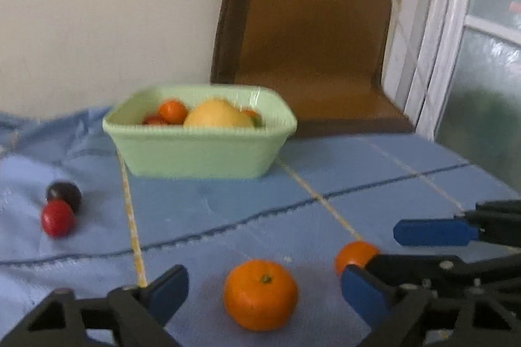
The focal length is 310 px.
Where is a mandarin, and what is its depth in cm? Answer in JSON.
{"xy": [261, 295], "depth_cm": 13.9}
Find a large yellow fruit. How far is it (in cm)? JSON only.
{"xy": [218, 114], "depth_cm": 25.2}
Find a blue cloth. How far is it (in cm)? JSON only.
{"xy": [220, 212], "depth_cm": 23.2}
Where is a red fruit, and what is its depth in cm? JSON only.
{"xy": [58, 219], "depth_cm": 17.4}
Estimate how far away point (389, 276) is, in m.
0.155
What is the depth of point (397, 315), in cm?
8.3
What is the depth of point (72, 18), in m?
0.284
